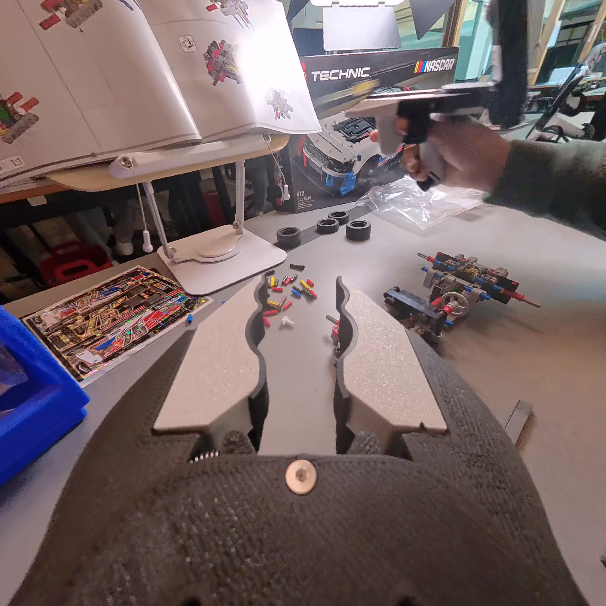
1. I'm trying to tell which is farther from the camera, pixel (49, 438) or pixel (522, 76).
pixel (522, 76)
2. Work out how far pixel (321, 317) is from pixel (206, 222). [mm] Just the number.
1896
3. How far is pixel (321, 317) from where the picture was taken? [mm] Just the number.
300
4. Need depth of pixel (555, 488) from the camera. [mm] Just the number.
157
